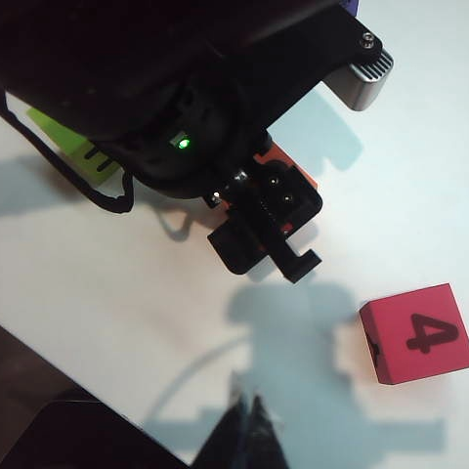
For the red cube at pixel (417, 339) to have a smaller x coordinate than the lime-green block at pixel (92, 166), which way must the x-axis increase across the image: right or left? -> Left
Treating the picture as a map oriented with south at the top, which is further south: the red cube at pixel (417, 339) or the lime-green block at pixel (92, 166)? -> The lime-green block
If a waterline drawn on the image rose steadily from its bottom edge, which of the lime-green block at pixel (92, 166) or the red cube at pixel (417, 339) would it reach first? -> The red cube
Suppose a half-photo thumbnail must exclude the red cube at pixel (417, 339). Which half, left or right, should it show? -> Left
